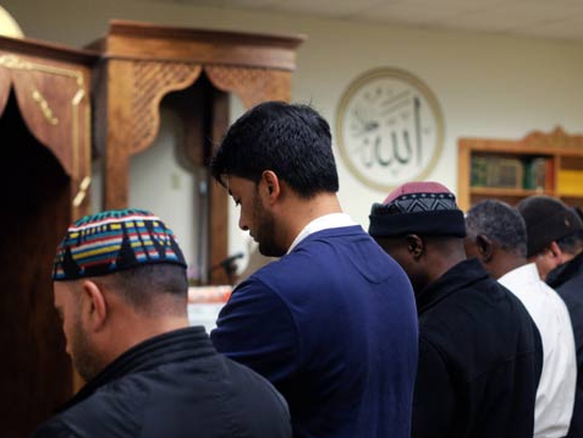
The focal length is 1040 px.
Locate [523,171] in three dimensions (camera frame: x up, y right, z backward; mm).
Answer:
(352, 1739, -7728)

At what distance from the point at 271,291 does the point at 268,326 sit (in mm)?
55

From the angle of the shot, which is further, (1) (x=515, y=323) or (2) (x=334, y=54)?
(2) (x=334, y=54)

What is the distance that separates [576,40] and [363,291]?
6.39 metres

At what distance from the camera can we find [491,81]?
746 cm

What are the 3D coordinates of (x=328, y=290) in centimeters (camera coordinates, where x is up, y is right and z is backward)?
(-12, 6, -169)

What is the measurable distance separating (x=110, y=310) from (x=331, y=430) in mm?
505

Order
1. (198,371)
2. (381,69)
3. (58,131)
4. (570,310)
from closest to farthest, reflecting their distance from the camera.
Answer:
(198,371) < (570,310) < (58,131) < (381,69)

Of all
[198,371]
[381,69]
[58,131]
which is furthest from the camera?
[381,69]

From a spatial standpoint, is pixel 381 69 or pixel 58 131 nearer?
pixel 58 131

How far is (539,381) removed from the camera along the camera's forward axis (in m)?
2.63

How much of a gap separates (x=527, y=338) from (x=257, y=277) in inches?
35.1

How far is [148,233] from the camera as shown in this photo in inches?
55.1

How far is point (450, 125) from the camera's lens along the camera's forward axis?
731 cm

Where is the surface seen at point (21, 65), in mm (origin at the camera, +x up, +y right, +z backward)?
(649, -1143, -4410)

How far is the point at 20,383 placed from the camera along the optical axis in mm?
4956

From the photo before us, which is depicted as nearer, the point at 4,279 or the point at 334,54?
the point at 4,279

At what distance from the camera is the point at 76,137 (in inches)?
183

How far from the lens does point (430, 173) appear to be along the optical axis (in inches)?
286

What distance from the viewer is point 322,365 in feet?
5.52

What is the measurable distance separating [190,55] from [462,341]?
3.32 meters

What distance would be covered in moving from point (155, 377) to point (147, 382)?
0.01 m

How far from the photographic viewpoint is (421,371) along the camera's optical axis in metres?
2.14
